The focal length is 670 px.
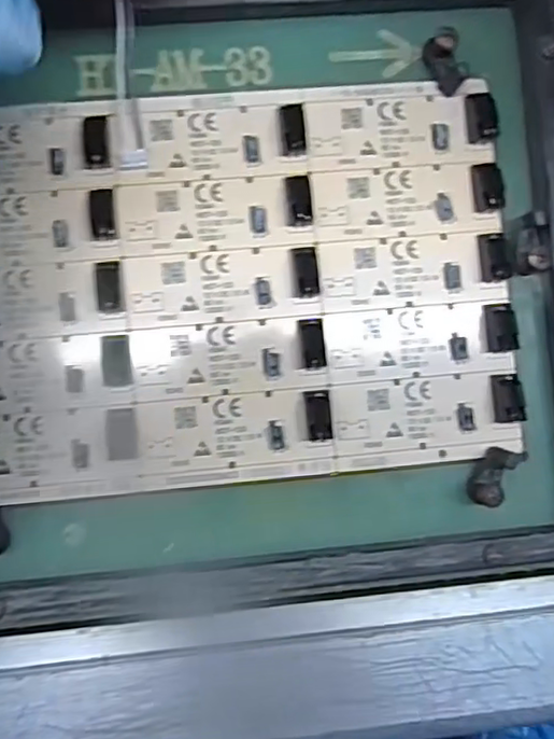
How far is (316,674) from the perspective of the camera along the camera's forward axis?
22.1 centimetres

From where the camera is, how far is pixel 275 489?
23.0 centimetres

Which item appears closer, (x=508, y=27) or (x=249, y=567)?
(x=249, y=567)

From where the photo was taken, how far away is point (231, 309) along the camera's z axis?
0.226 m

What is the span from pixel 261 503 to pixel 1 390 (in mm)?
95

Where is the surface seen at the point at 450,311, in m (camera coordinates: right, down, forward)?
(0.060, -0.020, 0.235)

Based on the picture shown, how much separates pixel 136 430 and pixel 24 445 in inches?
1.46

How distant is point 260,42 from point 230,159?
0.043 meters

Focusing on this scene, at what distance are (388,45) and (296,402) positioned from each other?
0.128 m

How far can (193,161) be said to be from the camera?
226 millimetres

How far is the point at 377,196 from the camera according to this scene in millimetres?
233

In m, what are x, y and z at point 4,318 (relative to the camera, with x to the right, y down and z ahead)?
(-0.090, -0.017, 0.219)

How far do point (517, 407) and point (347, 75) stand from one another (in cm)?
12.8

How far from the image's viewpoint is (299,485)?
0.230 meters

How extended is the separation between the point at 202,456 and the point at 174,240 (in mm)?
73

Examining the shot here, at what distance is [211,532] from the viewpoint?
22.7 centimetres

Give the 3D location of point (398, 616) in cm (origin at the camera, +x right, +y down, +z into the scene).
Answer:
(4.0, 8.2, 22.7)

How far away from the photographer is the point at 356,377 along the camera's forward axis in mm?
230

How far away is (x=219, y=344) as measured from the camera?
225 mm
